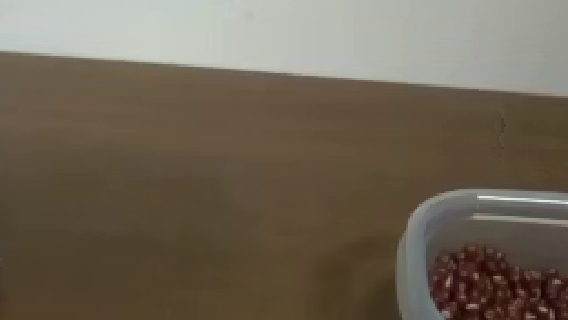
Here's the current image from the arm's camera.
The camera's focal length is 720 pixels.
estimated depth of pixel (56, 296) - 37.1 centimetres
estimated depth of pixel (333, 14) - 60.2 centimetres
estimated depth of pixel (482, 254) - 33.4 centimetres
estimated depth of pixel (258, 138) - 53.1 centimetres
estimated depth of pixel (94, 198) - 45.1 centimetres
estimated depth of pixel (72, 252) - 40.5 centimetres
viewer distance to pixel (489, 103) - 59.7 centimetres
